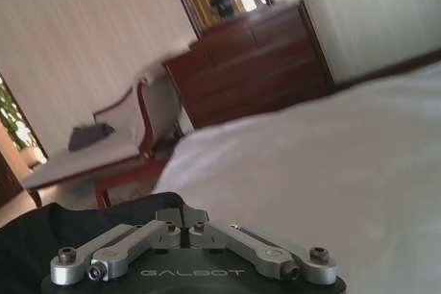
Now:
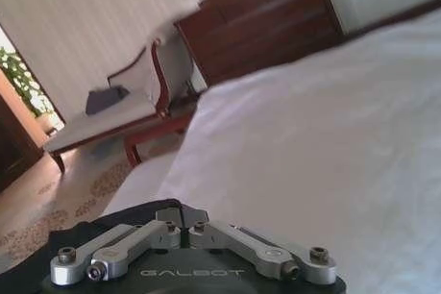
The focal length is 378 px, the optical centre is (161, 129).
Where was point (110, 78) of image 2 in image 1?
[95, 115]
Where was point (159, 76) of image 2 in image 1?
[144, 116]
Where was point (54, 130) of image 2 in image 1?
[38, 164]
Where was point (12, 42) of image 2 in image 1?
[0, 73]
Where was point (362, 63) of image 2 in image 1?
[352, 118]
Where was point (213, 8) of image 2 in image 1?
[203, 50]
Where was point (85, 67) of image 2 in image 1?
[71, 102]
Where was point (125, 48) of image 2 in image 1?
[113, 85]
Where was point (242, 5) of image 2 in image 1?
[232, 49]
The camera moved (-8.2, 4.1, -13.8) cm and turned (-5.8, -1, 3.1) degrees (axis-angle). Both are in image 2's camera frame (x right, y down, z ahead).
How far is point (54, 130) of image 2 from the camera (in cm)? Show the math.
Same point in image 1: (38, 164)
Lens distortion: small
With the camera's turn undone = (38, 164) rotated by (5.8, 1, -3.1) degrees = (47, 132)
Disparity in x = 47 - 54 = -7 px, too small to triangulate
Estimated depth ≈ 591.1 cm
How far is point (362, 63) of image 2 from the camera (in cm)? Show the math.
Same point in image 1: (352, 118)
Lens distortion: small
With the camera's turn undone = (352, 118) rotated by (5.8, 1, -3.1) degrees = (360, 68)
Disparity in y = 68 - 63 = 5 px, too small to triangulate
Estimated depth ≈ 120.6 cm
